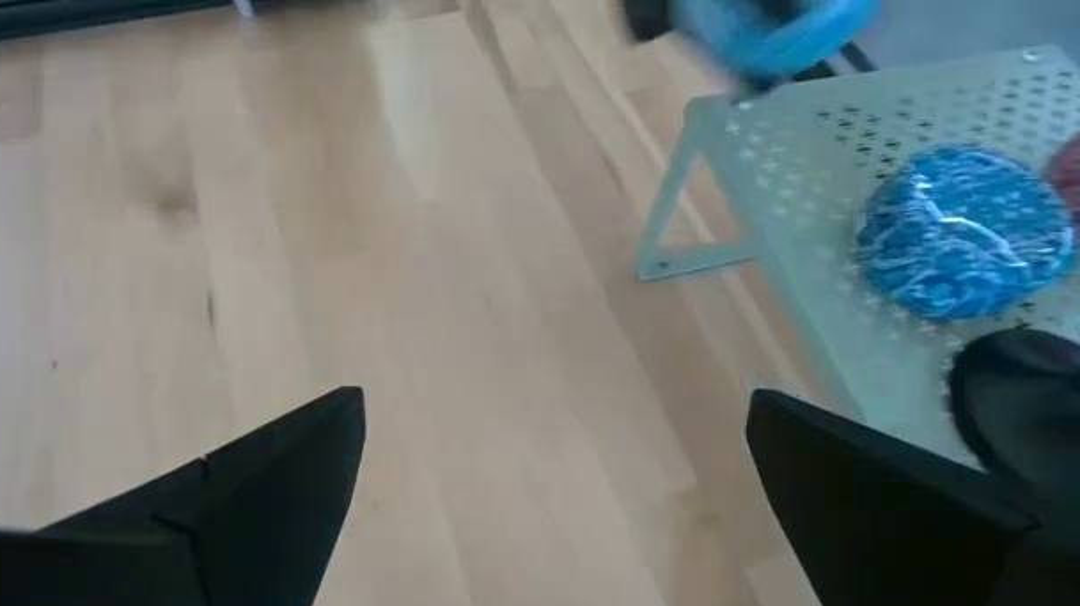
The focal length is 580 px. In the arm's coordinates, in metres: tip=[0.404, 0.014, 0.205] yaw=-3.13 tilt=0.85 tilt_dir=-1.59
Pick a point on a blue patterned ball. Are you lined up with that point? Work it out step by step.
Blue patterned ball: at (963, 231)
Spot straight below the gripper: (513, 547)
Gap right in the image: about 0.148 m
Gap up in the image: about 0.084 m
Image right, in the arm's axes = (cos(yaw), sin(yaw)) = (cos(-3.13), sin(-3.13)) = (-1.000, -0.012)
Image up, in the arm's axes = (-sin(yaw), cos(yaw)) = (0.012, -1.000)
Move = gap right * image right + gap up * image up = 0.148 * (-1.000, -0.012) + 0.084 * (0.012, -1.000) = (-0.147, -0.086) m
New position = tip + move = (0.404, 0.014) + (-0.147, -0.086) = (0.257, -0.072) m
Distance to move = sqrt((-0.147)^2 + (-0.086)^2) = 0.170 m
Lined up (within 0.02 m)? 0.170 >= 0.02, so no
